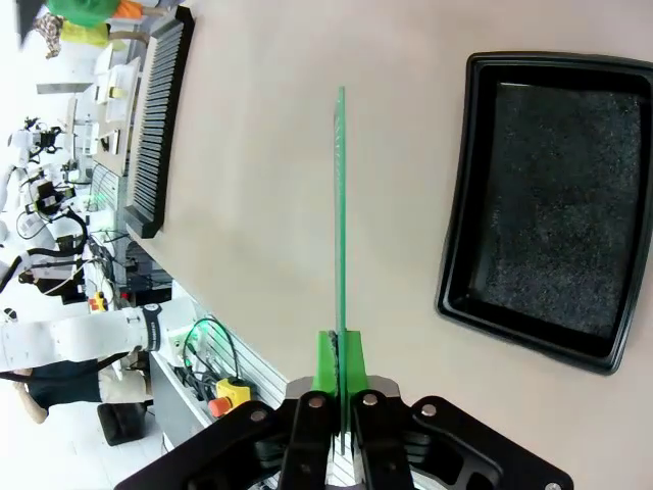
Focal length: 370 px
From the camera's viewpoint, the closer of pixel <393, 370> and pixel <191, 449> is pixel <191, 449>.
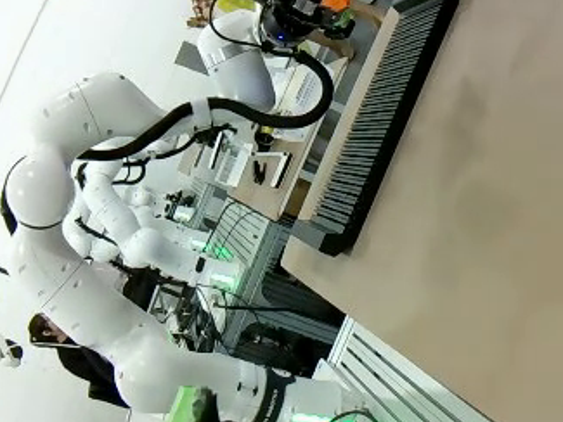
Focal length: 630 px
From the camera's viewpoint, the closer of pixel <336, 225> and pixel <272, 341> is pixel <336, 225>.
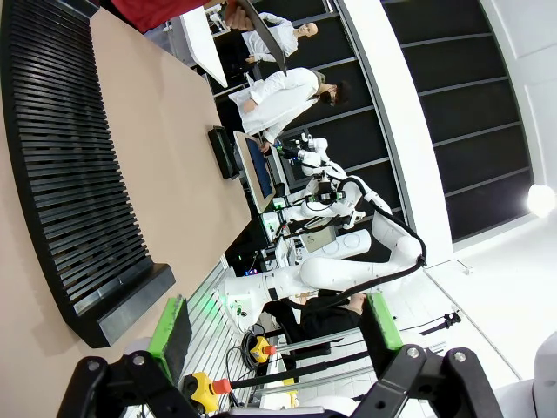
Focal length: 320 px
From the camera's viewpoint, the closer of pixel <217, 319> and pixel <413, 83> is pixel <217, 319>.
